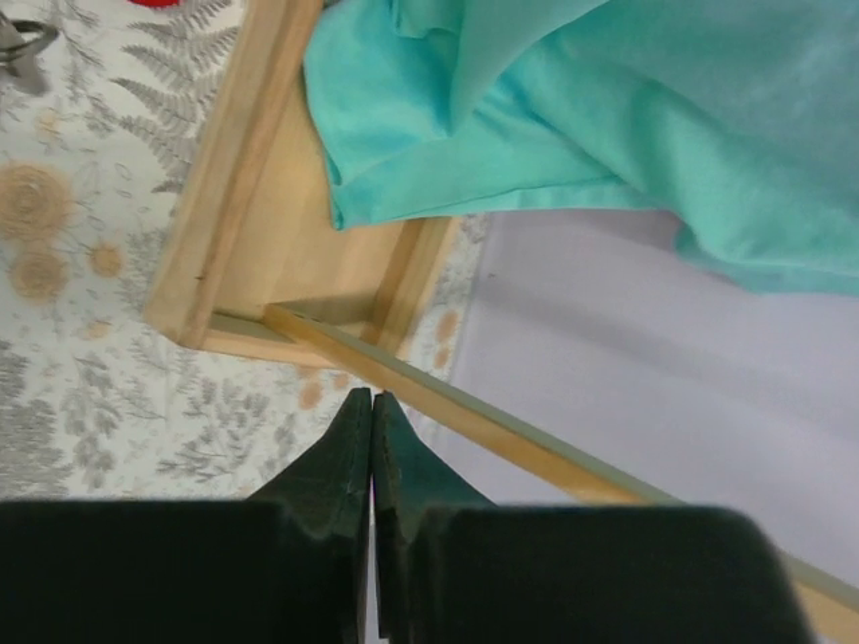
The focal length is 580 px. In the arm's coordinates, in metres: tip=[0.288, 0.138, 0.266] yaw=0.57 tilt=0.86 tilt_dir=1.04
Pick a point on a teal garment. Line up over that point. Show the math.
Teal garment: at (736, 113)
Where the gripper would land: (26, 195)
Error right in the picture ≈ 0.324 m
Error up in the picture ≈ 0.027 m
Picture right, in the arm's axes = (cos(yaw), sin(yaw)) = (cos(0.57), sin(0.57)) = (0.842, 0.540)
Picture up, in the arm's axes = (-sin(yaw), cos(yaw)) = (-0.540, 0.842)
Move = error right * picture right + error up * picture up = 0.324 * (0.842, 0.540) + 0.027 * (-0.540, 0.842) = (0.258, 0.198) m
Goal = tip + move = (0.288, 0.138) + (0.258, 0.198) = (0.546, 0.336) m
Length of the move = sqrt(0.258^2 + 0.198^2) = 0.325 m
Lined up before moving (within 0.02 m)? 0.325 >= 0.02, so no
